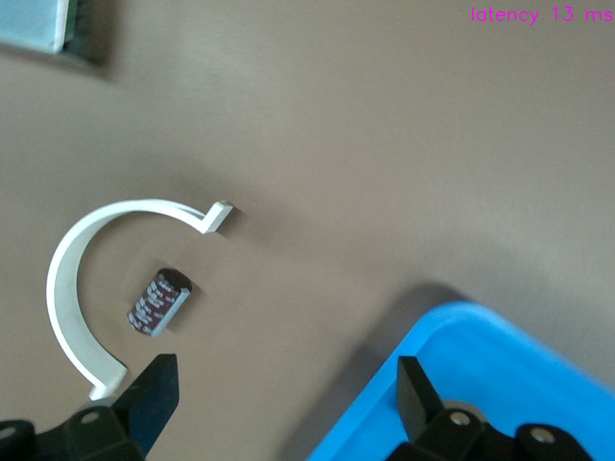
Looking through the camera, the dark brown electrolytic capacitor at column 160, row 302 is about 27.7 cm away.
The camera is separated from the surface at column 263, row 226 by 29.0 cm.
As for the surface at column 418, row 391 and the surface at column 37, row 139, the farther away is the surface at column 37, row 139.
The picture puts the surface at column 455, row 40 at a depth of 25.7 cm.
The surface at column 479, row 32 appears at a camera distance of 25.4 cm.
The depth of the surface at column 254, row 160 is 28.2 cm.
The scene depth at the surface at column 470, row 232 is 27.7 cm.
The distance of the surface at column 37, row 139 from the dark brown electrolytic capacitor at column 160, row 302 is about 16.6 cm.
